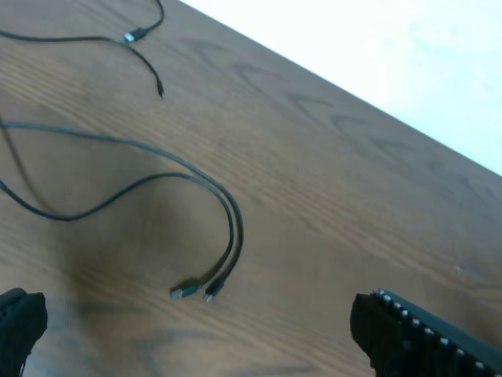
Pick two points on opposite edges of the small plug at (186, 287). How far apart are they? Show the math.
Real size ≈ 3.5 cm
Edge pixels: (170, 296), (197, 282)
Apparent size = sqrt((197 - 170)^2 + (296 - 282)^2) = 30 px
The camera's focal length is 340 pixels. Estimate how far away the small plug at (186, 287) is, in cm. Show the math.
Distance = focal length * real size / apparent size = 340 * 3.5 / 30 = 39.7 cm
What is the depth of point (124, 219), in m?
0.391
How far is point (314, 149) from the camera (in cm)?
57.2
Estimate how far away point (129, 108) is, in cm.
46.6
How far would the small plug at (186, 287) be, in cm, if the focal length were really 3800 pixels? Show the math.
Distance = focal length * real size / apparent size = 3800 * 3.5 / 30 = 443.3 cm
